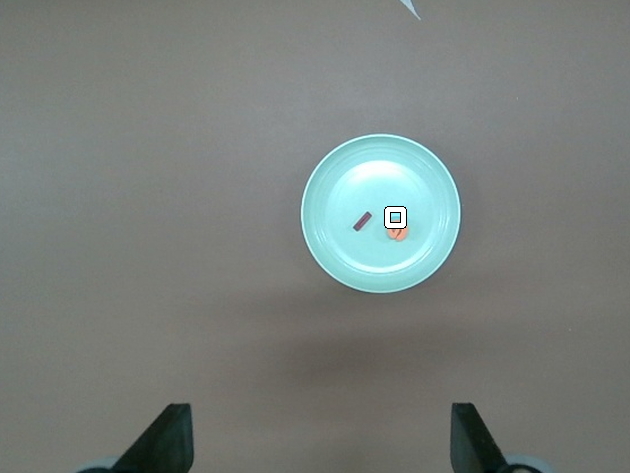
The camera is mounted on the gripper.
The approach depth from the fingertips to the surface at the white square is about 40.3 cm.
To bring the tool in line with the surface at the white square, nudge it right.
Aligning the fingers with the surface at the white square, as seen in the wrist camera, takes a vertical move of 6.4 cm up.
